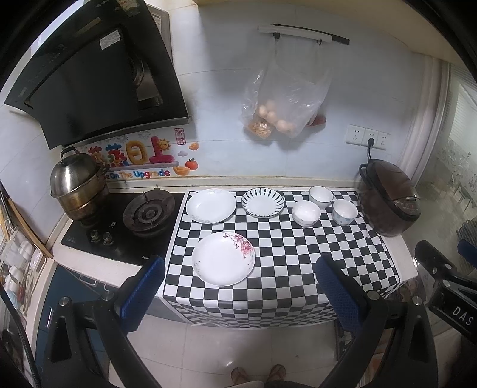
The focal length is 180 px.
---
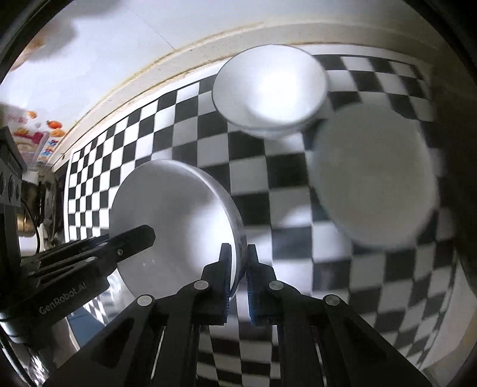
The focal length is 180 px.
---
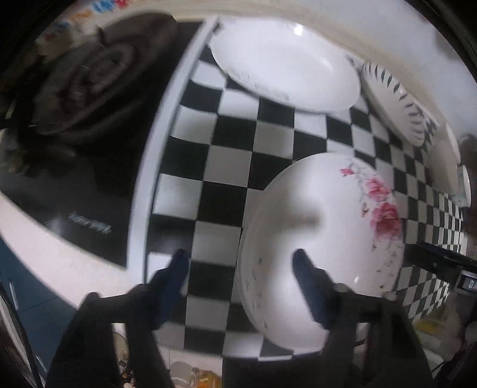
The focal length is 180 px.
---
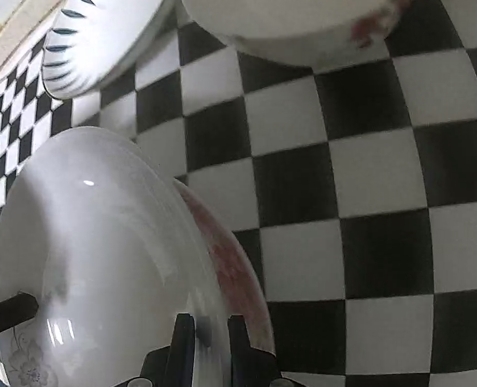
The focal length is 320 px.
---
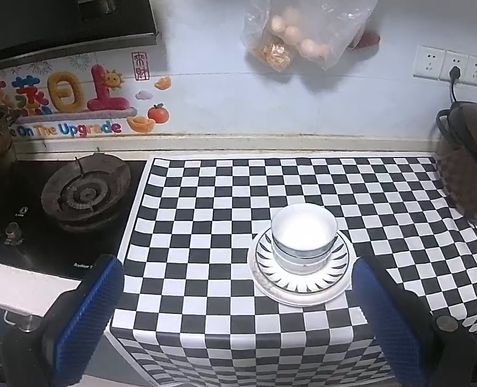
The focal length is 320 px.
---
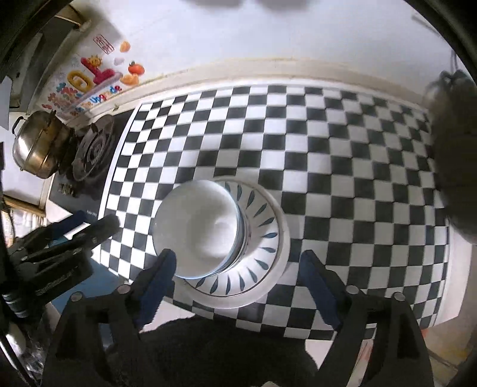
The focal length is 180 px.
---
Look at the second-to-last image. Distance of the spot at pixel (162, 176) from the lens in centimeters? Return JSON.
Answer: {"result_cm": 88.7}
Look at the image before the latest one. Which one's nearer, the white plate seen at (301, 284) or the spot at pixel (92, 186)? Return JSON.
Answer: {"result": "white plate seen at (301, 284)"}
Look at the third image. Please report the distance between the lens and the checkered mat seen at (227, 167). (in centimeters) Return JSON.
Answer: {"result_cm": 19.9}
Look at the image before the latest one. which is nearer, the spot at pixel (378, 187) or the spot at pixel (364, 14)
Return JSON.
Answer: {"result": "spot at pixel (364, 14)"}
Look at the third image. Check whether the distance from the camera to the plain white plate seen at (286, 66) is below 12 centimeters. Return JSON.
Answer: {"result": false}
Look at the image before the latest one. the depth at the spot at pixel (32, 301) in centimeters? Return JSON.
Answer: {"result_cm": 58.3}
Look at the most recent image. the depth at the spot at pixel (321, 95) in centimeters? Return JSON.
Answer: {"result_cm": 35.1}
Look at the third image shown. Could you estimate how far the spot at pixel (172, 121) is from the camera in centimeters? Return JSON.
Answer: {"result_cm": 18.9}
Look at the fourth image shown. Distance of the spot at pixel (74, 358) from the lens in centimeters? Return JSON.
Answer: {"result_cm": 18.0}
